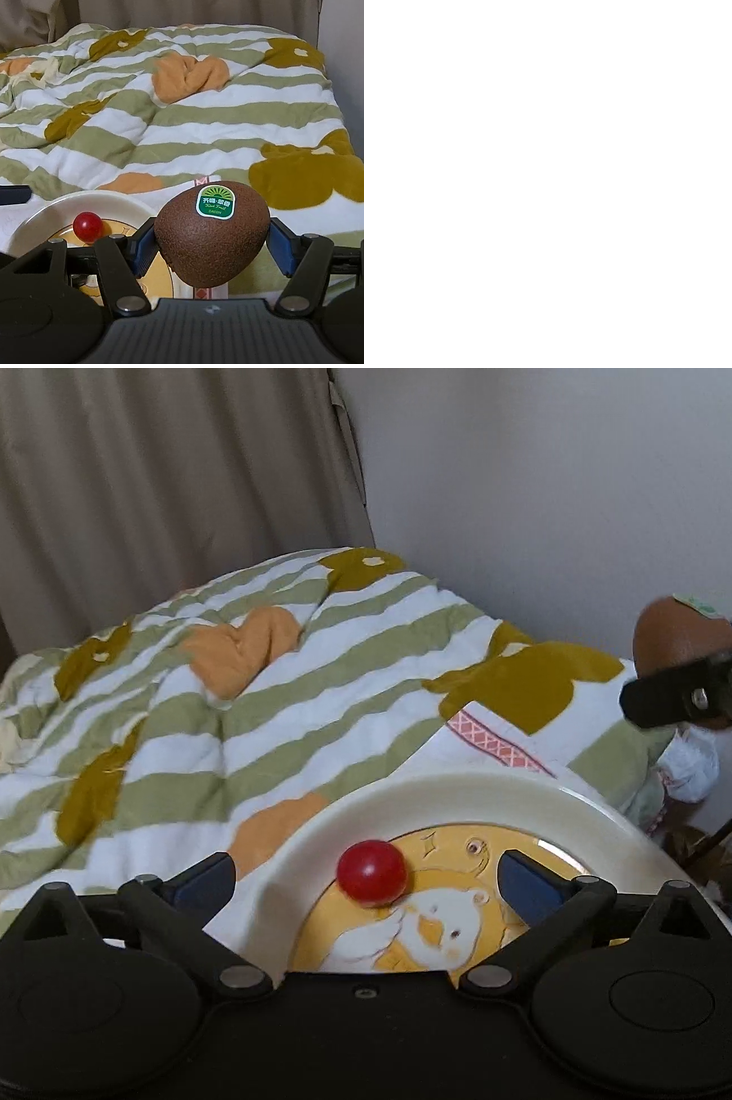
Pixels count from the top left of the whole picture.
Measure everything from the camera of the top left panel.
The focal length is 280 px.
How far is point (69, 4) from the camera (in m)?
1.035
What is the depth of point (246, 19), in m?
1.195
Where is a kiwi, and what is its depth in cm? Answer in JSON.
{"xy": [211, 237], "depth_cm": 11.3}
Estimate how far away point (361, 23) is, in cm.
71.4
